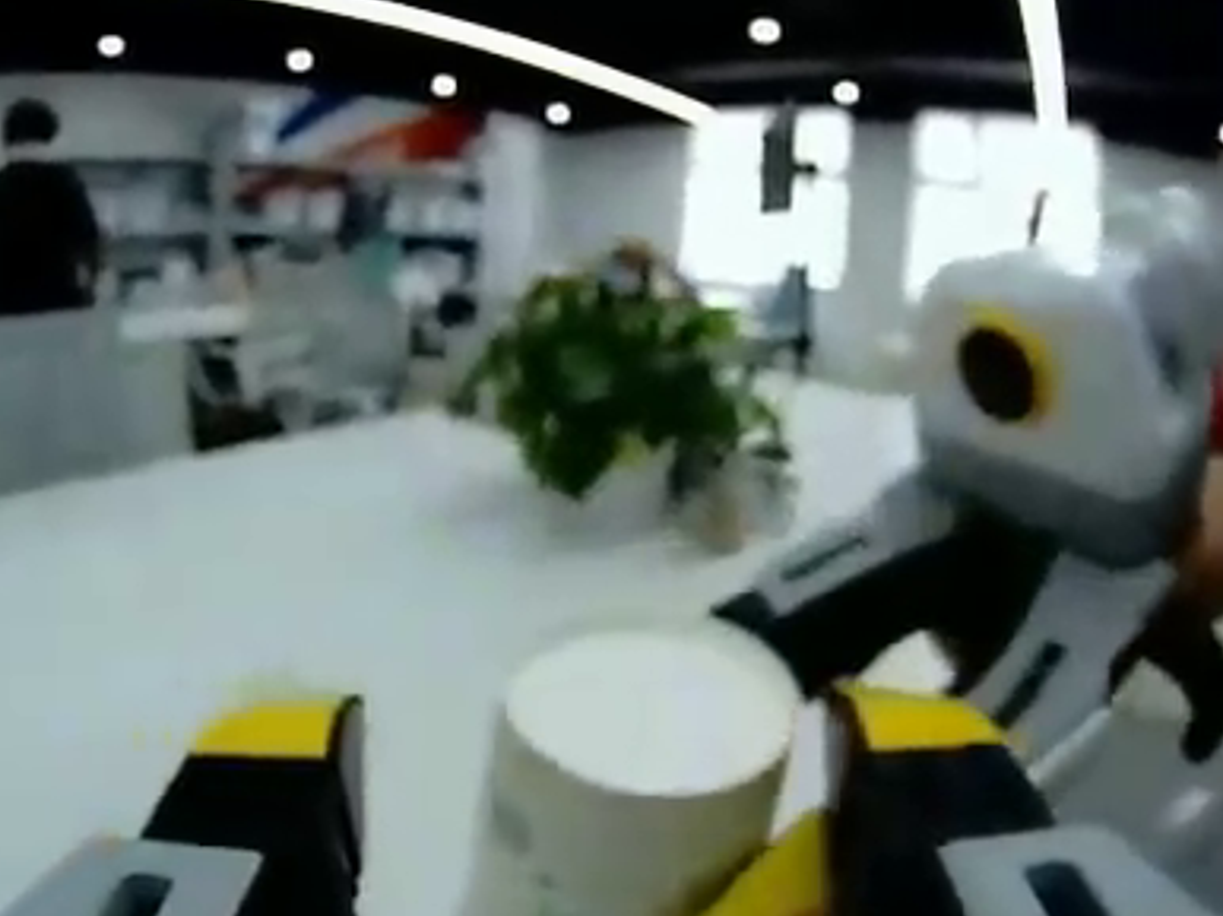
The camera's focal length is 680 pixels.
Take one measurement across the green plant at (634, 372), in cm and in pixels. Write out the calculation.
True size ≈ 30.0 cm
Endpoints: (504, 427), (735, 331)
Size in pixels = √((735 − 504)² + (427 − 331)²) = 250 px
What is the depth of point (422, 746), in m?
0.440
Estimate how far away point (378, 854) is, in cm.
33.3
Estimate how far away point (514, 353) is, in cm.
77.5
